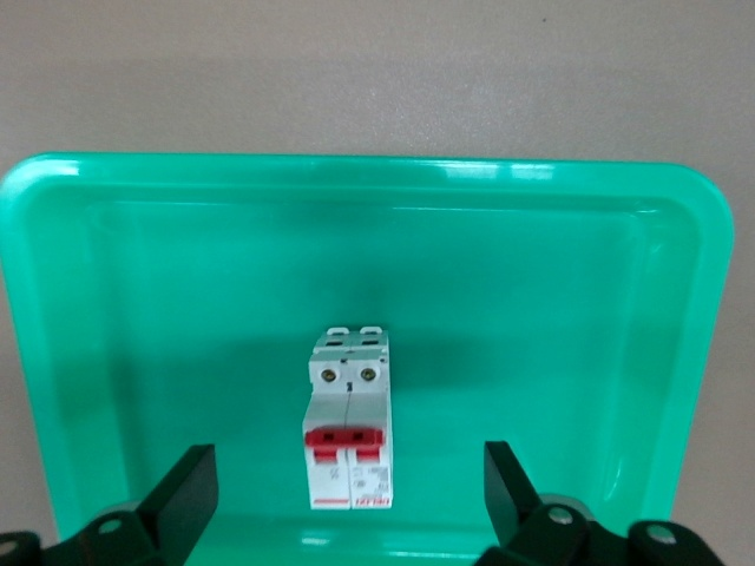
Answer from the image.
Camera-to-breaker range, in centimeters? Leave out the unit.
19.4
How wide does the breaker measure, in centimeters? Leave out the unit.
3.6
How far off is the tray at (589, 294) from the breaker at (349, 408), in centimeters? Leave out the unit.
13.5
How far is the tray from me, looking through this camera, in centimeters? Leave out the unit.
23.3
